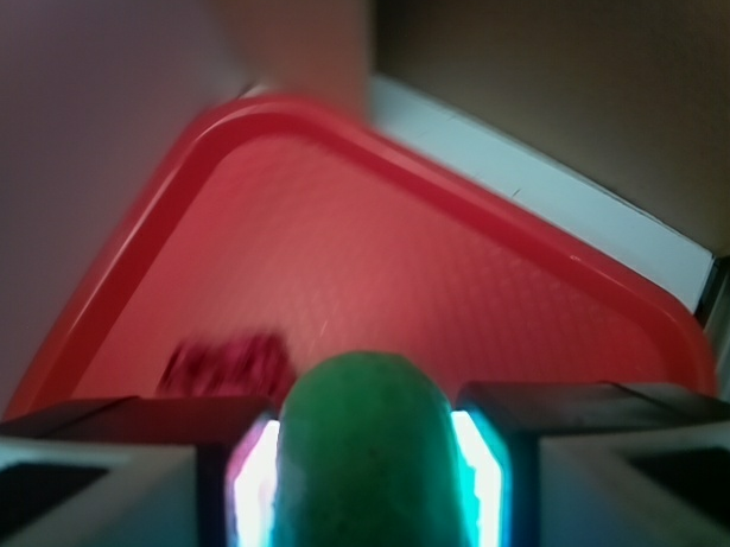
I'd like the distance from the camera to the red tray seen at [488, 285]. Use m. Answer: Roughly 0.206 m
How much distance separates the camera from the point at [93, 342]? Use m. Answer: Roughly 0.203 m
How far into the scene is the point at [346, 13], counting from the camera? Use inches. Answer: Roughly 5.9 in
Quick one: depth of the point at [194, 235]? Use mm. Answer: Roughly 212 mm
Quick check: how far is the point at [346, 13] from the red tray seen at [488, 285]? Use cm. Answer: Roughly 14.1 cm
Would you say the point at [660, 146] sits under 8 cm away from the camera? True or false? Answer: False
